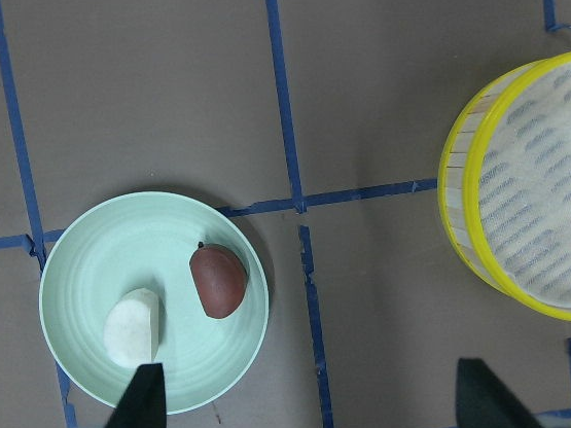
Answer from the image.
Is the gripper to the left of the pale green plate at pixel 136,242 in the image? no
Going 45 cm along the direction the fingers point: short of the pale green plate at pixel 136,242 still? no
